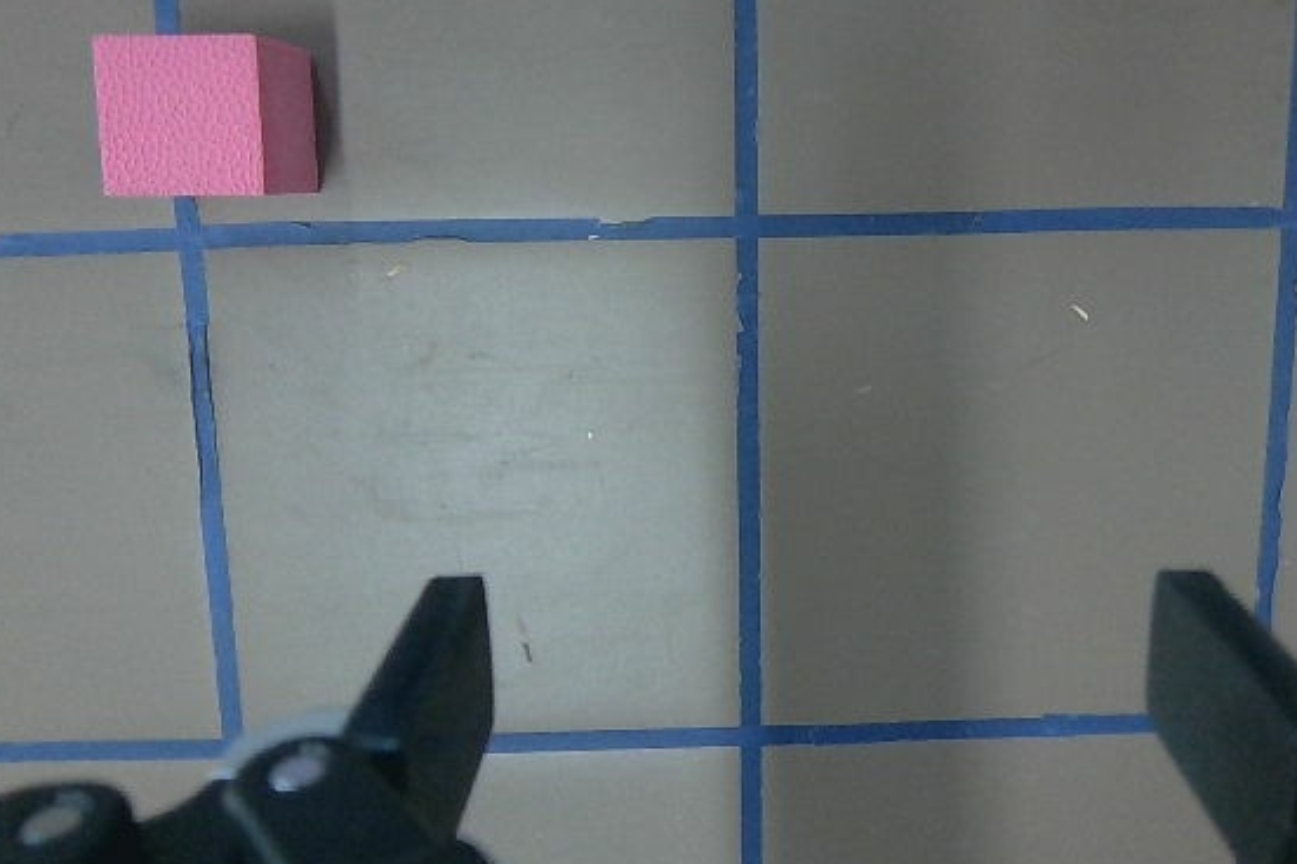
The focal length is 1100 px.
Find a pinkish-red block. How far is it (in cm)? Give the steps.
Location: (205, 114)
Endpoints: (205, 34), (205, 196)
Span in pixels = 196 − 34 = 162 px
Real span ≈ 5.9 cm
Depth = focal length × real span / span in pixels = 1100 × 5.9 / 162 = 40.1 cm
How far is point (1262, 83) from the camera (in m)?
0.474
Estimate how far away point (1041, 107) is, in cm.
47.3
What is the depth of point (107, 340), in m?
0.479
